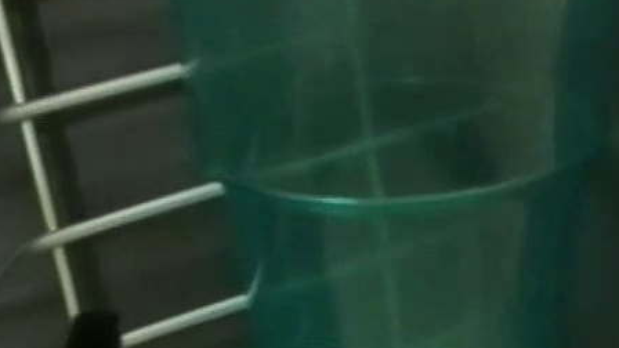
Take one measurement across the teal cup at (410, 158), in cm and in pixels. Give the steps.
True size ≈ 7.4 cm
Opposite edges: (220, 184), (602, 132)
Apparent size = sqrt((602 - 220)^2 + (184 - 132)^2) = 386 px
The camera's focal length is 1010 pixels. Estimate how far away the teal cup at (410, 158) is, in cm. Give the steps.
Depth = focal length * true size / apparent size = 1010 * 7.4 / 386 = 19.4 cm
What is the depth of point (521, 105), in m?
0.184
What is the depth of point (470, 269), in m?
0.198
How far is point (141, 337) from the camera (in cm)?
25.4
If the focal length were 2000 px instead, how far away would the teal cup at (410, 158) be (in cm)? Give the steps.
Depth = focal length * true size / apparent size = 2000 * 7.4 / 386 = 38.3 cm
